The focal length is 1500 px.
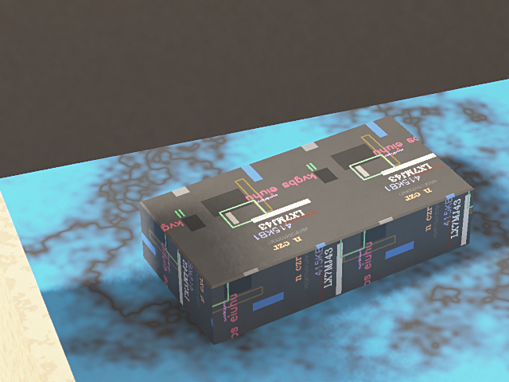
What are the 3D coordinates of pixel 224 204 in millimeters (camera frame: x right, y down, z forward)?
(-13, 6, 656)

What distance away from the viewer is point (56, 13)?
3.152 feet

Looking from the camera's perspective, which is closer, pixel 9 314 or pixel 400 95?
pixel 9 314

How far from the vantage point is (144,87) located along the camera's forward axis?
1015 mm

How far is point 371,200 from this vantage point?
0.66m

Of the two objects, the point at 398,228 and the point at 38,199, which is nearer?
the point at 398,228

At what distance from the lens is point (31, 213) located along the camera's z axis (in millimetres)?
706

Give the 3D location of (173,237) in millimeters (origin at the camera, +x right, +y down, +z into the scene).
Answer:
(-34, 20, 639)

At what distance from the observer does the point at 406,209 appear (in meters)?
0.65

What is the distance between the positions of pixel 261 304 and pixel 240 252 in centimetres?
2.4

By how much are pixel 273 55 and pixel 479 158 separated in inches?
12.66

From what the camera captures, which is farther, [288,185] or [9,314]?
[288,185]

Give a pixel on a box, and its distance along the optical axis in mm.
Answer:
[304,226], 643 mm

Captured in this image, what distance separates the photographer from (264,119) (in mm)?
1063

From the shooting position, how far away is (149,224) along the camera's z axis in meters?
0.66

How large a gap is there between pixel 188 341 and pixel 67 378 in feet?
0.62

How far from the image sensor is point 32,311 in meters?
0.47

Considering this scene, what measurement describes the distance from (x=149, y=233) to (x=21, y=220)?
0.07m
